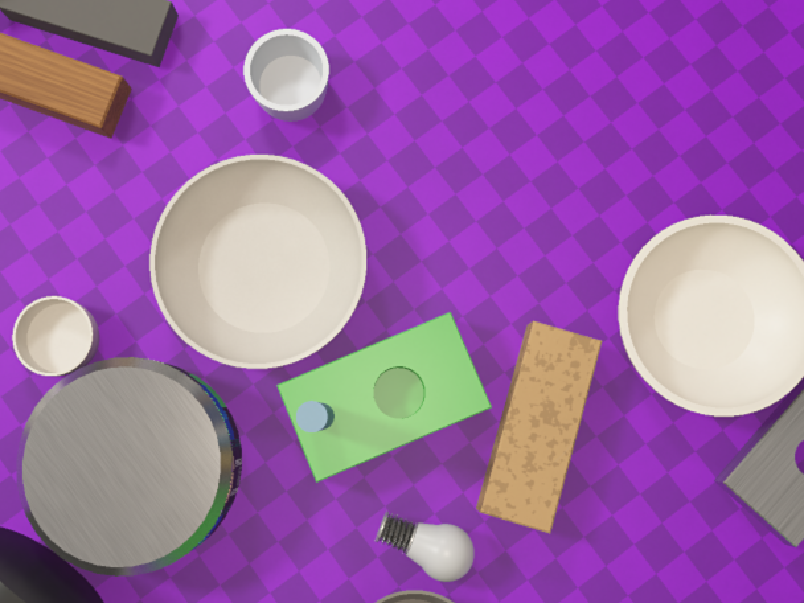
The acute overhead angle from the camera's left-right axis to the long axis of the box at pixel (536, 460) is 74 deg.
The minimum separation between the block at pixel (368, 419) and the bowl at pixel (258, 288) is 0.6cm.
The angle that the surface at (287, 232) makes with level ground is 0 deg.
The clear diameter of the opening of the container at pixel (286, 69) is 3.1cm.
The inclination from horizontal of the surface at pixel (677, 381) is 41 deg.
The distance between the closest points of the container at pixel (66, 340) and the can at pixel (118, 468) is 0.4cm.
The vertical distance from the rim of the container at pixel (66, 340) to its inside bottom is 1.1cm.
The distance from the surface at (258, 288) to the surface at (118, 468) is 9.4cm.
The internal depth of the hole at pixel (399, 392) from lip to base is 1.3cm.
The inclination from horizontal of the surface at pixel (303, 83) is 0 deg.
